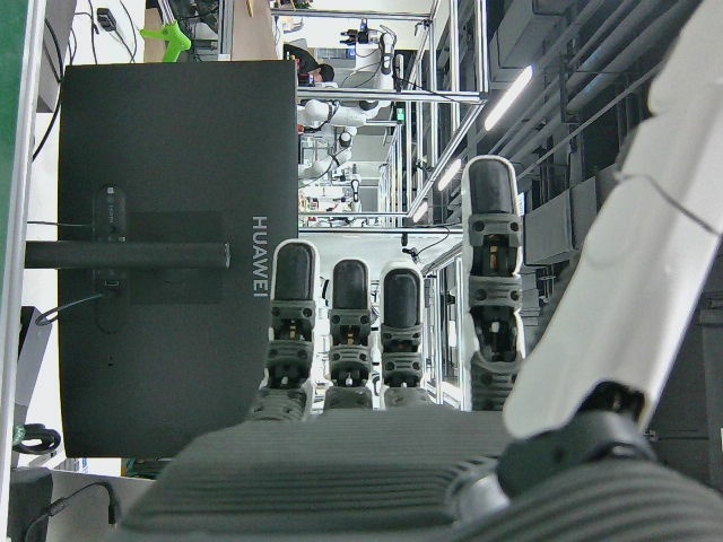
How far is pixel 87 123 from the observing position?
68.9cm

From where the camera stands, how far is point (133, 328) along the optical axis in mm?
681

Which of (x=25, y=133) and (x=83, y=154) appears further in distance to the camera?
(x=83, y=154)

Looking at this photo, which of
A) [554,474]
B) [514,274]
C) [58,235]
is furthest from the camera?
[58,235]

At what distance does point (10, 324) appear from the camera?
277 millimetres

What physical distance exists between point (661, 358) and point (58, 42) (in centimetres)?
86.6

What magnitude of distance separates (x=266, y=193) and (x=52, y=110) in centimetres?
33.7

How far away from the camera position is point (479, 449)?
0.103m

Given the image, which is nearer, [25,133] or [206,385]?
[25,133]

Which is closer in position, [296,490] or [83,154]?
[296,490]

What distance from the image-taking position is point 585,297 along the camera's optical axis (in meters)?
0.087

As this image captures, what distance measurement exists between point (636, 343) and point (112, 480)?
2.755 feet

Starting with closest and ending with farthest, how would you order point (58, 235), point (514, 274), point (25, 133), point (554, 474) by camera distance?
point (554, 474), point (514, 274), point (25, 133), point (58, 235)

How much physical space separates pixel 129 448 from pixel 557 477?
717 millimetres

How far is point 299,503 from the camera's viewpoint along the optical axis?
3.49 inches

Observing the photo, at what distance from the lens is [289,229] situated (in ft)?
2.256

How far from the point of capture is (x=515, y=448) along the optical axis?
0.281 ft

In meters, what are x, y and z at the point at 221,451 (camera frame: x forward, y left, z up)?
(0.101, 0.027, -0.034)

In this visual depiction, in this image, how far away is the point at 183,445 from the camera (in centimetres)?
67.6

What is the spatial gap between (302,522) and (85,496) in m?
0.820

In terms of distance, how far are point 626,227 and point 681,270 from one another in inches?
0.41

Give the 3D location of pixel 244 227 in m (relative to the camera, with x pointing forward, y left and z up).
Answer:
(0.686, 0.155, 0.062)

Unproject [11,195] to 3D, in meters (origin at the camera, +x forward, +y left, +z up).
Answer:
(0.272, 0.183, 0.041)
